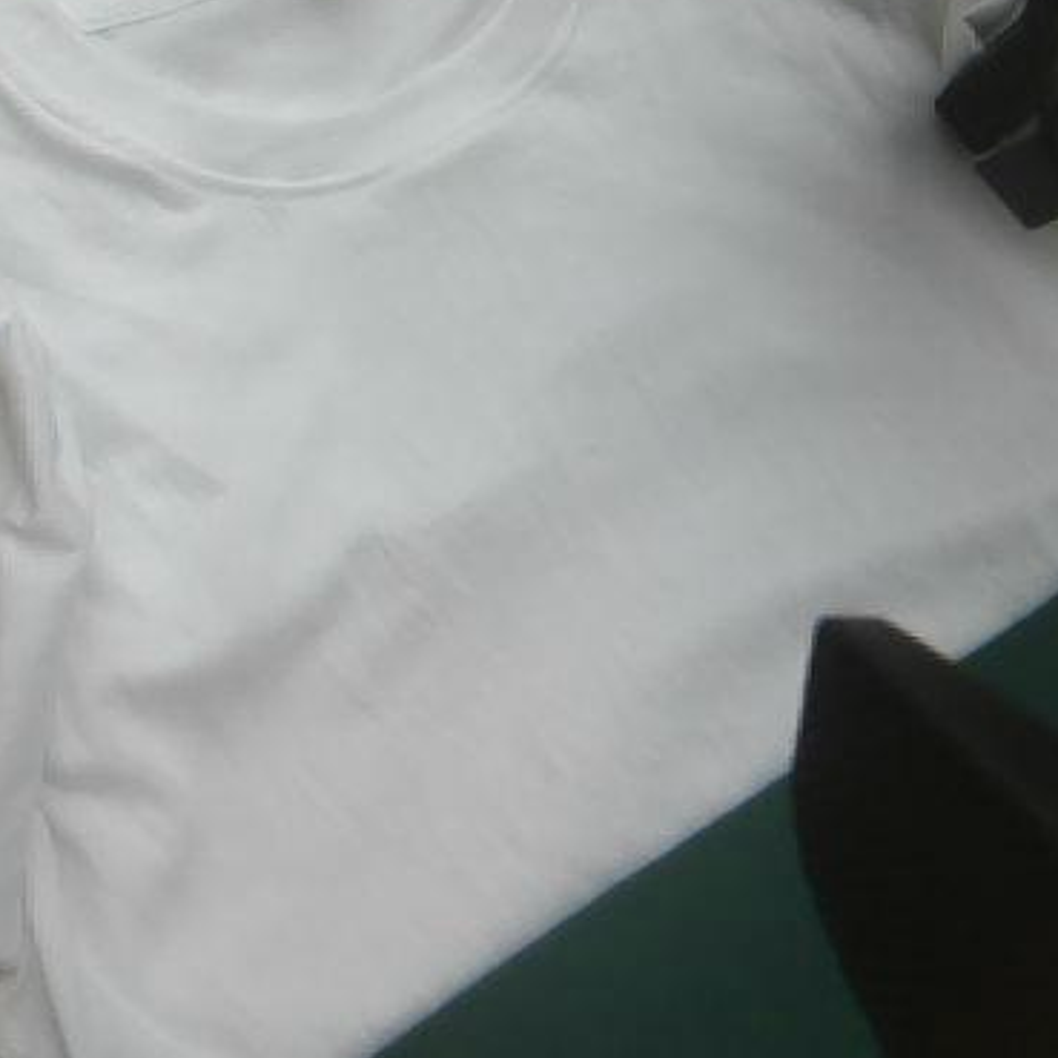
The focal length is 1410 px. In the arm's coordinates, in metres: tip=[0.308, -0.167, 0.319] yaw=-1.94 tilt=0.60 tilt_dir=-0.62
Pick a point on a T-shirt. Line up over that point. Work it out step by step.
T-shirt: at (328, 359)
Going straight down, the gripper lands at: (185, 678)
Offset right in the picture ≈ 0.038 m
Offset up in the picture ≈ 0.078 m
Picture right, in the arm's axes = (cos(yaw), sin(yaw)) = (cos(-1.94), sin(-1.94)) = (-0.361, -0.933)
Picture up, in the arm's axes = (-sin(yaw), cos(yaw)) = (0.933, -0.361)
Move = offset right × picture right + offset up × picture up = 0.038 × (-0.361, -0.933) + 0.078 × (0.933, -0.361) = (0.059, -0.064) m
New position = tip + move = (0.308, -0.167) + (0.059, -0.064) = (0.367, -0.231) m
Length of the move = √(0.059² + (-0.064)²) = 0.087 m
Already lined up (within 0.02 m)? 0.087 ≥ 0.02, so no
